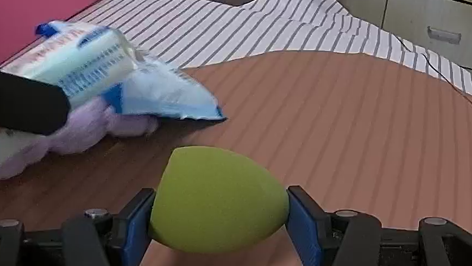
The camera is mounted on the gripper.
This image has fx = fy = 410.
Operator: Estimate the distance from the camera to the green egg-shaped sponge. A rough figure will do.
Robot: 12 cm
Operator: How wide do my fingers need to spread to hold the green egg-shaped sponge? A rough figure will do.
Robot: 4 cm
